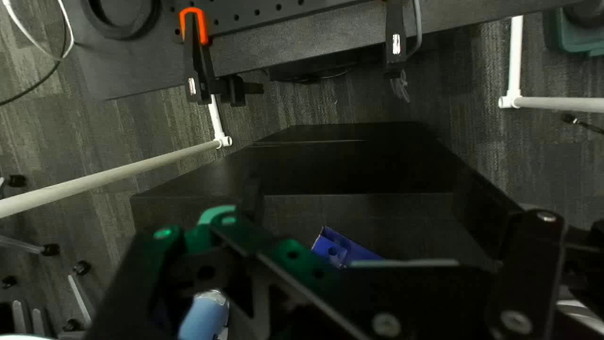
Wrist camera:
What depth does the camera see the spot at column 189, row 34 at, in inches?
=> 18.4 inches.
What's the depth to the spot at column 354, row 188, in inches?
=> 20.0 inches.
The spot at column 337, row 238 is how far from the spot at column 183, row 209, in inches?
=> 9.4 inches.
Find the distance between the spot at column 324, row 250 and the camera. (in inches)
=> 17.7 inches.
How far into the scene is the spot at column 183, row 209, counting from the camera, in inches?
=> 20.8 inches.
How much distance separates the camera from the spot at column 201, row 56, in inches?
=> 18.9 inches.
what depth is the spot at column 337, row 238 at
(in inches)
=> 18.9 inches.
What depth does the camera see the spot at column 406, row 254 at, in inches?
=> 19.0 inches.
